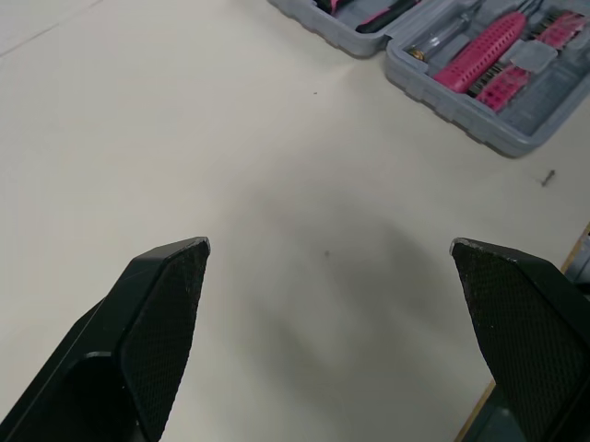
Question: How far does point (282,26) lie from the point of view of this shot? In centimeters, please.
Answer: It's roughly 27.8 centimeters from the lens.

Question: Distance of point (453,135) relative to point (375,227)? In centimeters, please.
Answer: It comes to 8.7 centimeters.

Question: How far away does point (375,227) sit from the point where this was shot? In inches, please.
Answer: Its depth is about 7.9 inches.

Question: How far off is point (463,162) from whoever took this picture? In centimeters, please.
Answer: That's 22.1 centimeters.

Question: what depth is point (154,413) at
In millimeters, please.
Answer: Looks like 66 millimeters.

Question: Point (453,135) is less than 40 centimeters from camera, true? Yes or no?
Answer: yes

